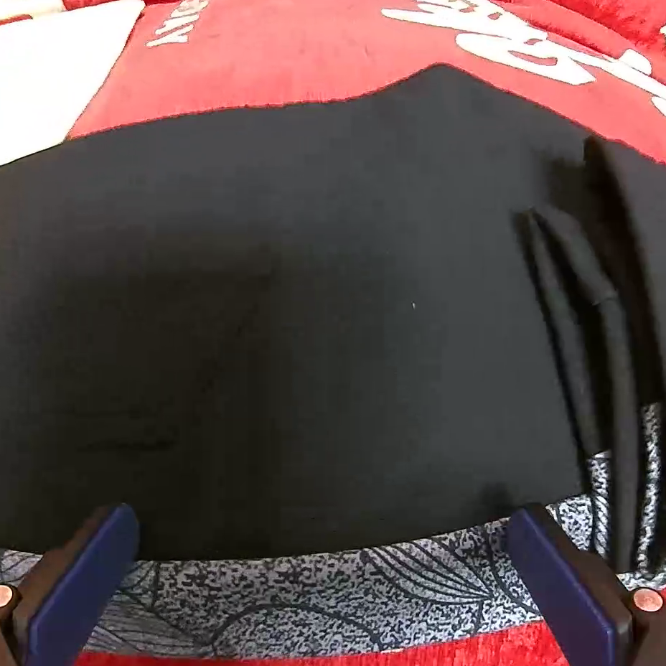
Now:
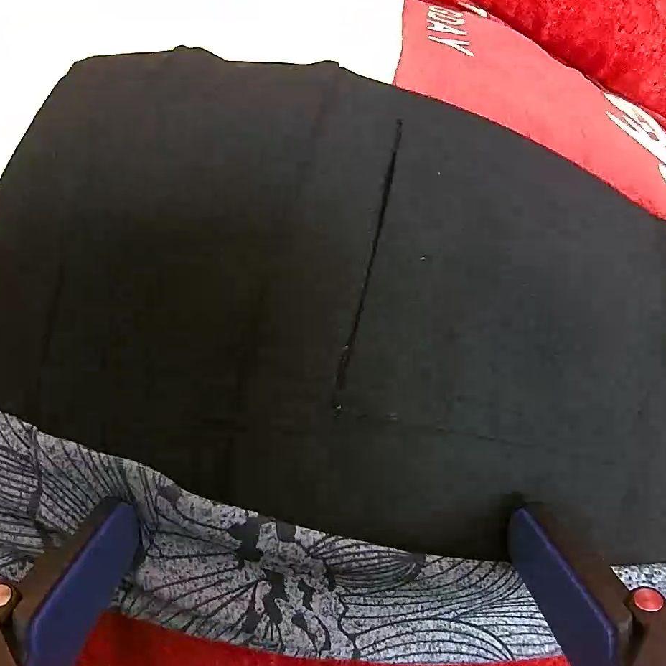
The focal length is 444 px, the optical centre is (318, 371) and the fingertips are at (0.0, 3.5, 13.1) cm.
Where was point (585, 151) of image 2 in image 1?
[284, 82]
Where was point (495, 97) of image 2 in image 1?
[181, 81]
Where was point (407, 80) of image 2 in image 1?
[82, 123]
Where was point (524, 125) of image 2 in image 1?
[198, 97]
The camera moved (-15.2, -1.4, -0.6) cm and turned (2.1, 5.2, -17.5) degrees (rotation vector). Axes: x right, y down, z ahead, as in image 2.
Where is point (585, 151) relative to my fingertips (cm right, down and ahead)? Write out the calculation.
In image 1: (284, 82)
Lens distortion: too large to triangulate
Estimated depth ≈ 21.4 cm
Right of the camera ≈ 16.5 cm
Down from the camera ≈ -13.6 cm
From the fingertips = (right, down, depth) - fingertips = (16.5, -13.6, 21.4) - (0.0, 3.5, 13.1) = (16.5, -17.1, 8.3) cm
Between the fingers? no
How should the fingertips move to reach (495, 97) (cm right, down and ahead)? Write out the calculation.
In image 1: (181, 81)
Lens distortion: too large to triangulate
Estimated depth ≈ 21.3 cm
Right of the camera ≈ 10.6 cm
Down from the camera ≈ -16.3 cm
From the fingertips = (right, down, depth) - fingertips = (10.6, -16.3, 21.3) - (0.0, 3.5, 13.1) = (10.6, -19.8, 8.2) cm
Between the fingers? no
